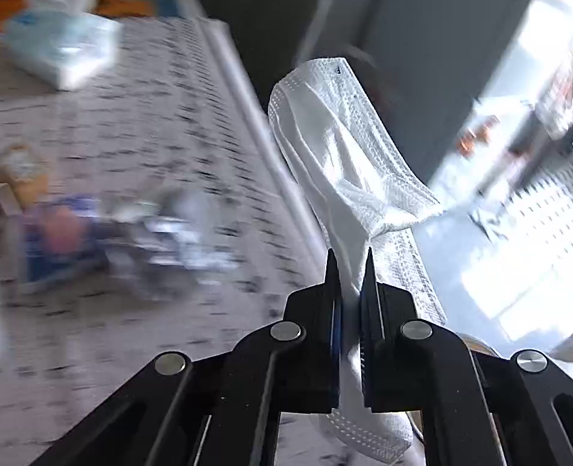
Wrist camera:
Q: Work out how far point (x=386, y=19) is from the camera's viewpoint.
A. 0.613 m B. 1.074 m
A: B
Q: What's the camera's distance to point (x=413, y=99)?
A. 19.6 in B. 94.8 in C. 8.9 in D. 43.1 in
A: D
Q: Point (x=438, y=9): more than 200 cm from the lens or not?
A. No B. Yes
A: A
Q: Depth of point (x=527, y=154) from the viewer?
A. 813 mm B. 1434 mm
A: B
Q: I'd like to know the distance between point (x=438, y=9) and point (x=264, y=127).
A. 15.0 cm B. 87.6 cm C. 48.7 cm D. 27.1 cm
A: B
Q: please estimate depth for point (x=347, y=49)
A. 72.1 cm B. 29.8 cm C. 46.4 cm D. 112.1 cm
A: D
